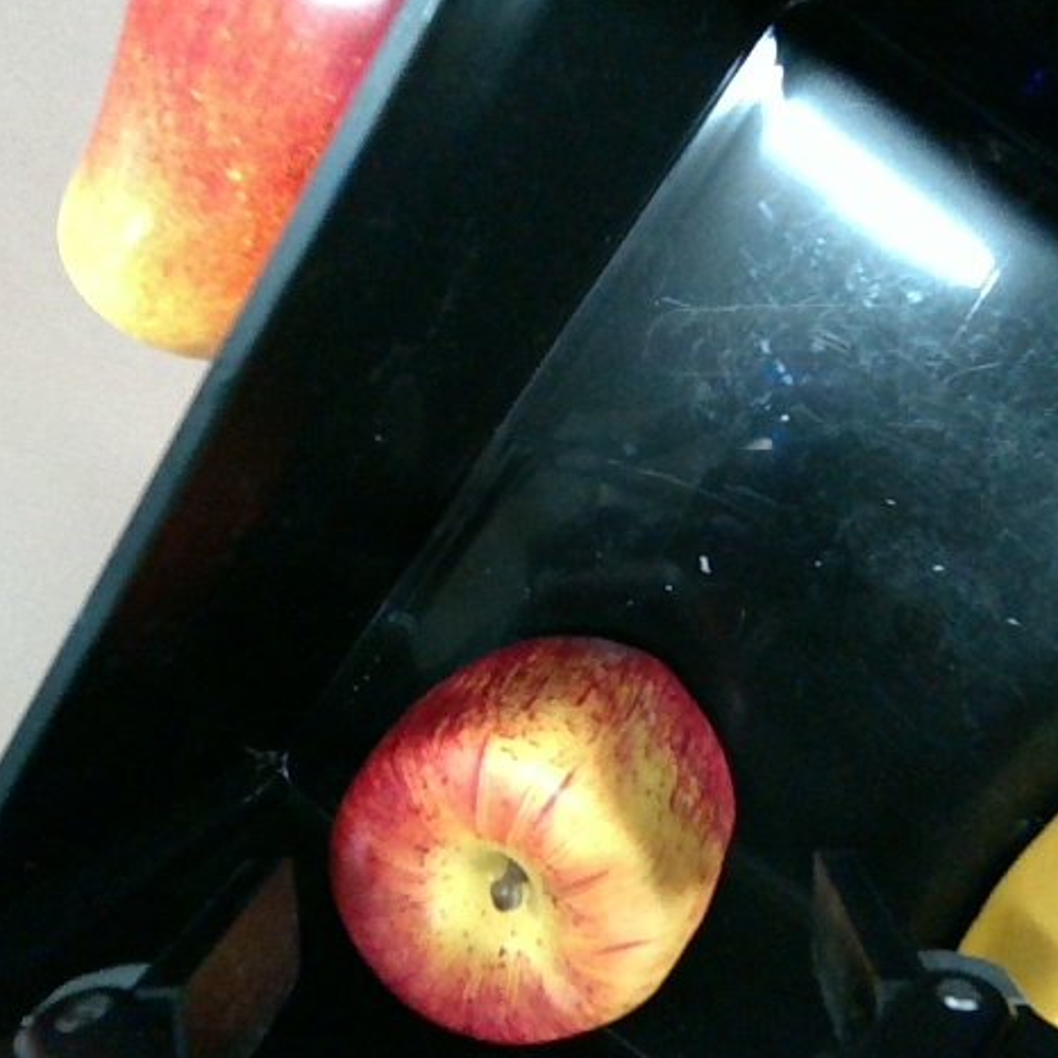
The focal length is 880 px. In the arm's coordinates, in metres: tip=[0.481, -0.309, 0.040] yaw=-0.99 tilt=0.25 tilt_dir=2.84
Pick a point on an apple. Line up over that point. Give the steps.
Apple: at (534, 841)
Going straight down, the gripper lands at: (560, 873)
Gap right in the picture ~ 0.001 m
Gap up in the picture ~ 0.018 m
Picture right, in the arm's axes = (cos(yaw), sin(yaw)) = (cos(-0.99), sin(-0.99)) = (0.549, -0.836)
Picture up, in the arm's axes = (-sin(yaw), cos(yaw)) = (0.836, 0.549)
Move = gap right * picture right + gap up * picture up = 0.001 * (0.549, -0.836) + 0.018 * (0.836, 0.549) = (0.016, 0.009) m
New position = tip + move = (0.481, -0.309) + (0.016, 0.009) = (0.497, -0.300) m
Length of the move = sqrt(0.016**2 + 0.009**2) = 0.018 m
Lined up already (within 0.02 m)? 0.018 < 0.02, so yes
